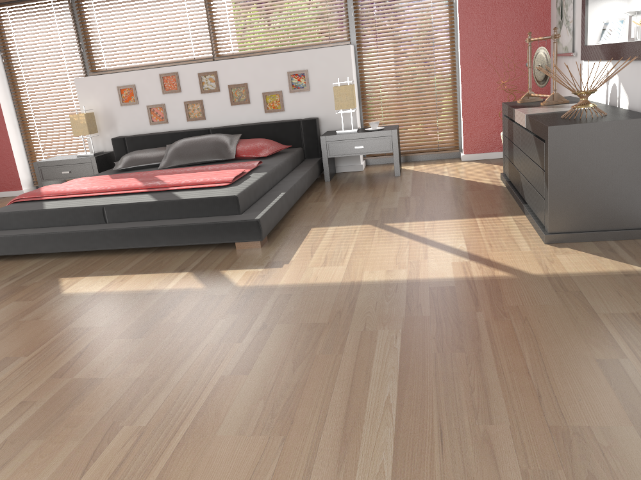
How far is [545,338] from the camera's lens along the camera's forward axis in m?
2.02

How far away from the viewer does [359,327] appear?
2.26 metres

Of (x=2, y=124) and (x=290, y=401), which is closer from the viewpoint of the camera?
(x=290, y=401)

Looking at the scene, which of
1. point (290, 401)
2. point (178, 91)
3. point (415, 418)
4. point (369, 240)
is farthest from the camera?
point (178, 91)

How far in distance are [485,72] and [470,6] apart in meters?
0.61

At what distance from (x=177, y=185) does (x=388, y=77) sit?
2661 millimetres

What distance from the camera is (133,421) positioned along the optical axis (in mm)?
1787

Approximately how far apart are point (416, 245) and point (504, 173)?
1.69 metres

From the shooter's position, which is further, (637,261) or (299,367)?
(637,261)

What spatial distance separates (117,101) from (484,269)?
15.0 feet

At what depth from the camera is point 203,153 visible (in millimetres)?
5028

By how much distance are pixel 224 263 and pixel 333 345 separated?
4.25 ft

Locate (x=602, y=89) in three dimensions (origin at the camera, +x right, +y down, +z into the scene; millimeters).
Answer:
(1855, -988, 3739)

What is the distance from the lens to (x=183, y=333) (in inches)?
94.0

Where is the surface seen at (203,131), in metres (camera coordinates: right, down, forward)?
(-1.16, -1.08, 5.63)

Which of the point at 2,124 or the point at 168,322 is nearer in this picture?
the point at 168,322

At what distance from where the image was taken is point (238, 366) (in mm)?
2058

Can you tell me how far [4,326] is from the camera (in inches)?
106

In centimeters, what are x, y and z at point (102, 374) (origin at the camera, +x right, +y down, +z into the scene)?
(-81, 50, 211)

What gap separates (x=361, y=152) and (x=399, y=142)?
383 mm

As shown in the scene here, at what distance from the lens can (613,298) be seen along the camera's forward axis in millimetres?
2264

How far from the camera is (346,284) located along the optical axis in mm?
2723

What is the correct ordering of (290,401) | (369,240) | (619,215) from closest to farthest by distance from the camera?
(290,401) → (619,215) → (369,240)
